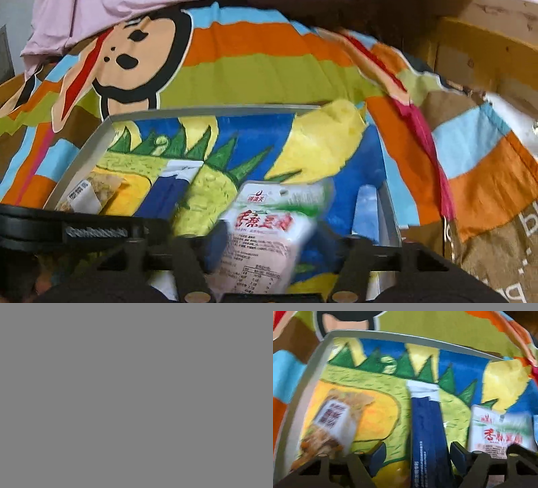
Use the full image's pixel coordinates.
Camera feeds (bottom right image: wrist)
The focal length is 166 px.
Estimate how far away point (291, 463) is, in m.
0.124
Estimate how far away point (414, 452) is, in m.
0.152
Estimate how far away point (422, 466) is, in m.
0.144
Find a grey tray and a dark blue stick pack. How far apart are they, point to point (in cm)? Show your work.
Grey tray: pixel (305, 375), depth ≈ 16.4 cm
Dark blue stick pack: pixel (428, 440), depth ≈ 16.3 cm
Gap in the image plane ≈ 16.2 cm
Depth gap = 16.4 − 16.3 = 0.1 cm
Total distance = √(gap in the image plane² + depth gap²) = √(16.2² + 0.1²) = 16.2 cm
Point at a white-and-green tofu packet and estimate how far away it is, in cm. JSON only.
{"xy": [501, 431], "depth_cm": 20.9}
